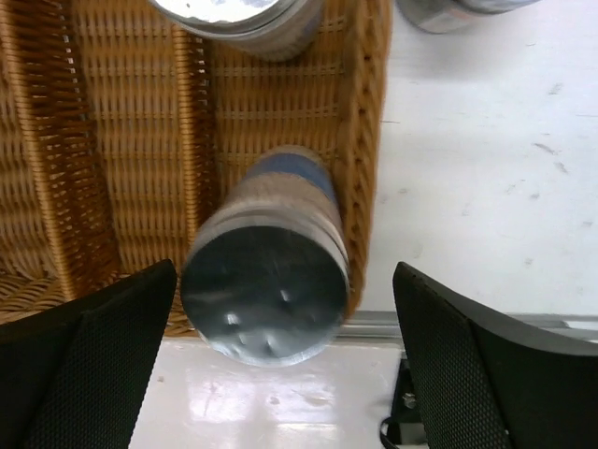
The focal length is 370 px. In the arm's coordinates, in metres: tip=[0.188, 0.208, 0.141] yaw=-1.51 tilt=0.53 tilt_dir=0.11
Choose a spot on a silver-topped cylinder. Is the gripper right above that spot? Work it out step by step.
Silver-topped cylinder: at (264, 284)
Spot straight below the gripper: (283, 270)
Error right in the image: about -0.004 m
Error up in the image: about 0.009 m (measured in the arm's xy plane; from this camera angle, the point appears below the landing spot)
Image right, in the arm's axes = (cos(yaw), sin(yaw)) = (cos(-1.51), sin(-1.51)) = (0.061, -0.998)
Image up, in the arm's axes = (-sin(yaw), cos(yaw)) = (0.998, 0.061)
Move = error right * image right + error up * image up = -0.004 * (0.061, -0.998) + 0.009 * (0.998, 0.061) = (0.009, 0.005) m
New position = tip + move = (0.188, 0.208) + (0.009, 0.005) = (0.197, 0.213) m
Distance to move = sqrt(0.009^2 + 0.005^2) = 0.010 m
Lined up (within 0.02 m)? 0.010 < 0.02, so yes
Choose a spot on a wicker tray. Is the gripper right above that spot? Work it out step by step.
Wicker tray: at (134, 119)
Spot straight below the gripper: (283, 270)
Error right in the image: about -0.110 m
Error up in the image: about 0.051 m
Image right, in the arm's axes = (cos(yaw), sin(yaw)) = (cos(-1.51), sin(-1.51)) = (0.061, -0.998)
Image up, in the arm's axes = (-sin(yaw), cos(yaw)) = (0.998, 0.061)
Move = error right * image right + error up * image up = -0.110 * (0.061, -0.998) + 0.051 * (0.998, 0.061) = (0.044, 0.113) m
New position = tip + move = (0.188, 0.208) + (0.044, 0.113) = (0.232, 0.321) m
Distance to move = sqrt(0.044^2 + 0.113^2) = 0.121 m
Lined up (within 0.02 m)? 0.121 >= 0.02, so no
